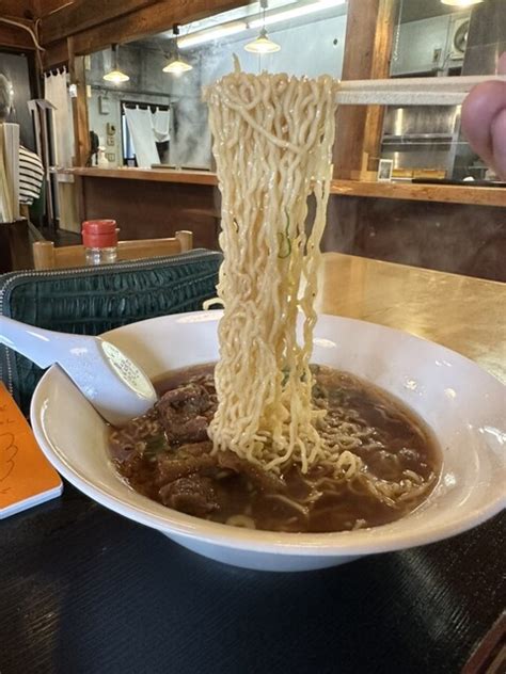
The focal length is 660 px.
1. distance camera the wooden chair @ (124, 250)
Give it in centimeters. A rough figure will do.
158
